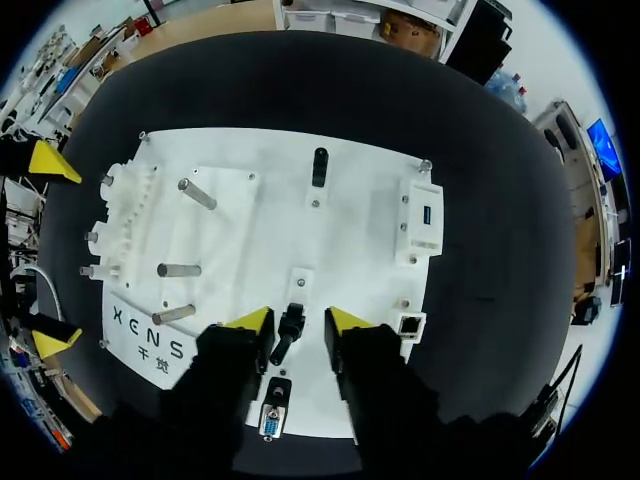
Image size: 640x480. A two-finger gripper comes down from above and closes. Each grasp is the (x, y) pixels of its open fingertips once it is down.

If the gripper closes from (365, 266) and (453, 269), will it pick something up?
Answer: No

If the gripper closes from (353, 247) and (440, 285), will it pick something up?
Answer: No

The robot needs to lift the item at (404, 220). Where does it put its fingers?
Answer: [[367, 216], [453, 226]]

